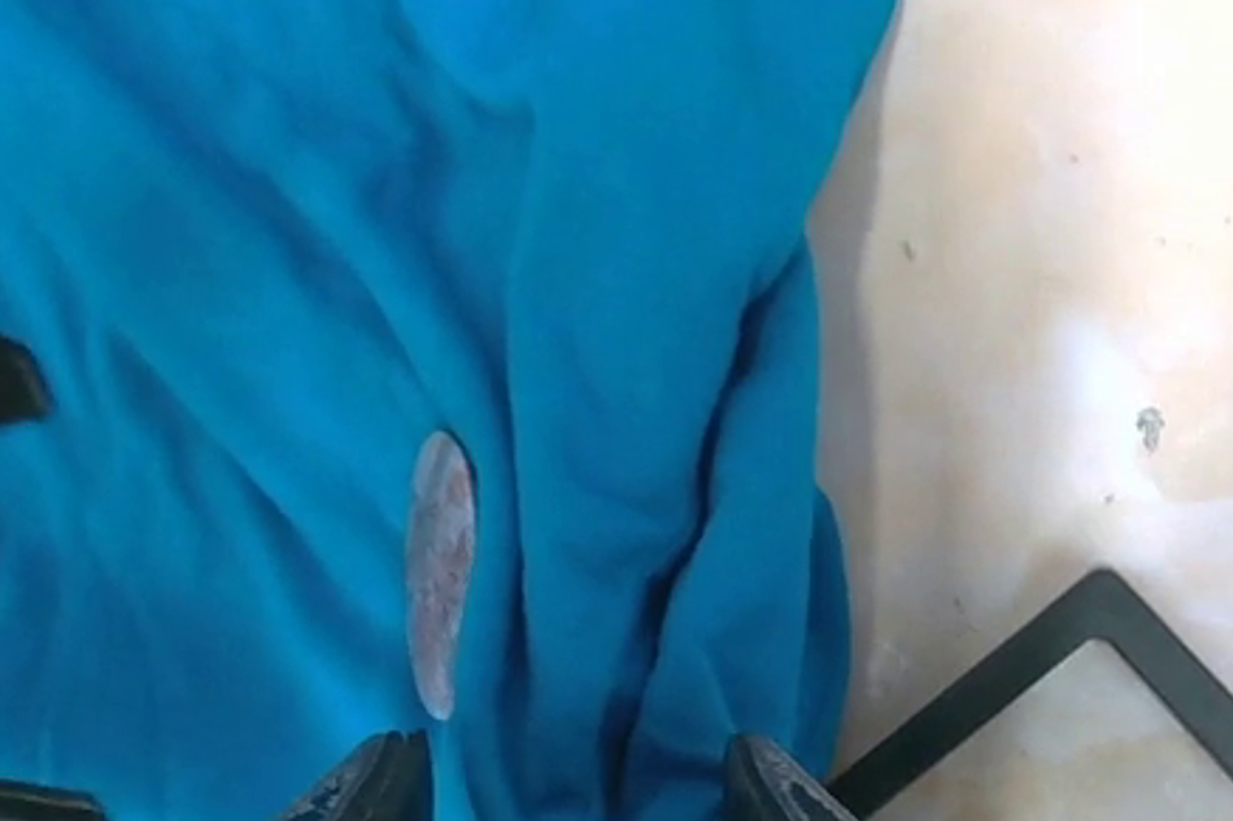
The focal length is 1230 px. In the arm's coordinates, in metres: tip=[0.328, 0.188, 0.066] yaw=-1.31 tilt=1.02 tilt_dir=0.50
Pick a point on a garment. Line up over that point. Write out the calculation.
Garment: pixel (619, 613)
Going straight down, the gripper lands at: (595, 758)
Offset right in the picture ≈ 0.002 m
Offset up in the picture ≈ 0.018 m
Picture right, in the arm's axes = (cos(yaw), sin(yaw)) = (cos(-1.31), sin(-1.31)) = (0.258, -0.966)
Picture up, in the arm's axes = (-sin(yaw), cos(yaw)) = (0.966, 0.258)
Move = offset right × picture right + offset up × picture up = 0.002 × (0.258, -0.966) + 0.018 × (0.966, 0.258) = (0.018, 0.003) m
New position = tip + move = (0.328, 0.188) + (0.018, 0.003) = (0.346, 0.191) m
Length of the move = √(0.018² + 0.003²) = 0.018 m
Lined up before moving (within 0.02 m)? 0.018 < 0.02, so yes
